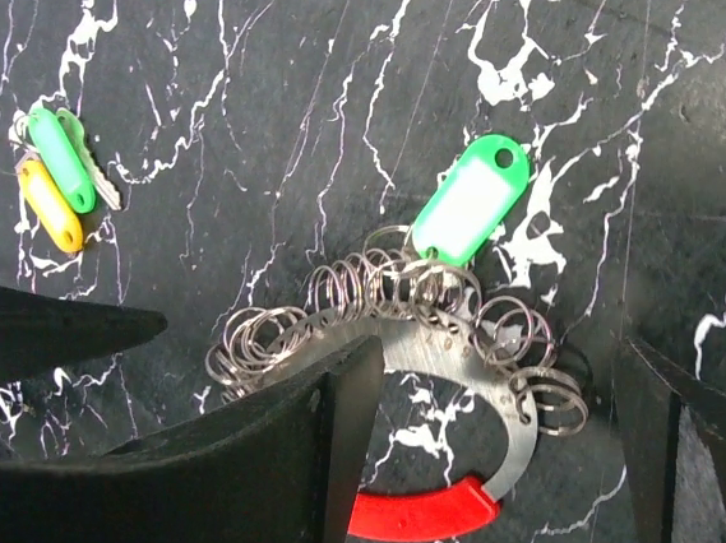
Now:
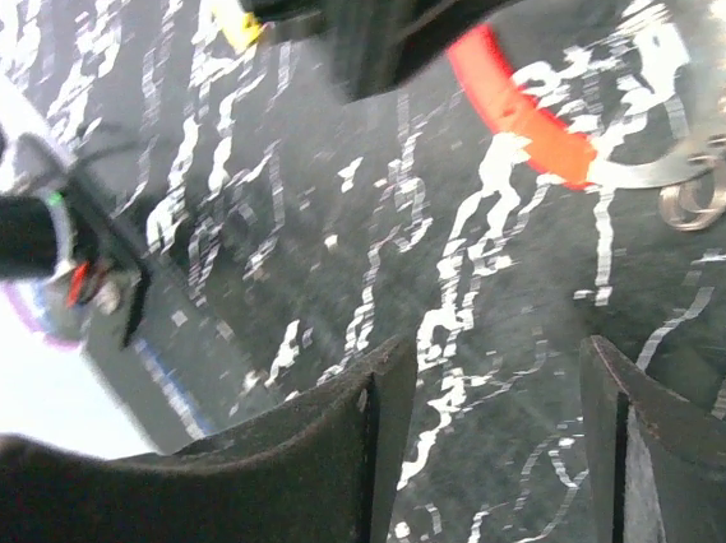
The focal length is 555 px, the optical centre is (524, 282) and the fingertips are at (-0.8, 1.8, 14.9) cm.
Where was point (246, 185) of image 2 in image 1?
[94, 388]
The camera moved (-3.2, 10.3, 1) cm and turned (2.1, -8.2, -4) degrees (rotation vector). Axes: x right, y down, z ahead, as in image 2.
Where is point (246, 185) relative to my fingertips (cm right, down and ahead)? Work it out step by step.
In image 1: (94, 388)
Lens distortion: small
Without the rotation = (94, 388) rotated by (-2.1, 8.2, 4) degrees = (201, 373)
Parallax in y = 373 - 185 = 188 px
Pixels from centre = 373 - 282 = 91 px
Depth = (focal length × move down - pixels from centre × move ahead) / parallax = (555 × 10.3 - 91 × 1) / 188 = (5716.5 - 91) / 188 = 5625.5 / 188 = 29.9 cm
Right of the camera = (x - centre x) × depth / focal length = (246 - 524) × 29.9 / 555 = -15.0 cm
Down from the camera = (y - centre y) × depth / focal length = (185 - 282) × 29.9 / 555 = -5.2 cm
From the fingertips = (right, down, depth) - fingertips = (-15.0, -5.2, 29.9) - (-0.8, 1.8, 14.9) = (-14.2, -7.0, 15.0) cm
If I closed now, would that point be between the fingertips? no
